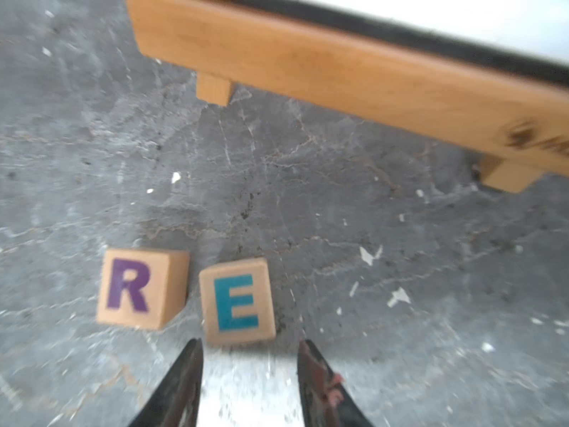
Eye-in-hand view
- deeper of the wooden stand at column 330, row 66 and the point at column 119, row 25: The point at column 119, row 25
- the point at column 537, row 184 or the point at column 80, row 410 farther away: The point at column 537, row 184
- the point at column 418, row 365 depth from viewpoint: 0.13 metres
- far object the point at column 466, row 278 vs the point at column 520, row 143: The point at column 466, row 278
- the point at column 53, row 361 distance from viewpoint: 0.11 metres
